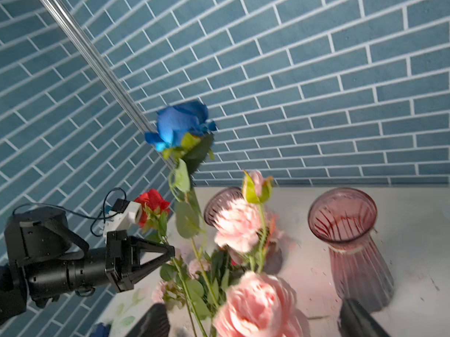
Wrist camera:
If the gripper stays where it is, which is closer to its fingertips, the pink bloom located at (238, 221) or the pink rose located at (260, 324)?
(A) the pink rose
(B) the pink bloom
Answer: A
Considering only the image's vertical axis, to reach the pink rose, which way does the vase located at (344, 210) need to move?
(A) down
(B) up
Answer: A
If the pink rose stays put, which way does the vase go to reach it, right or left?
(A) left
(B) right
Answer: A
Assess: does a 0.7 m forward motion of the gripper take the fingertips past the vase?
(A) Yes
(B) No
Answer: A
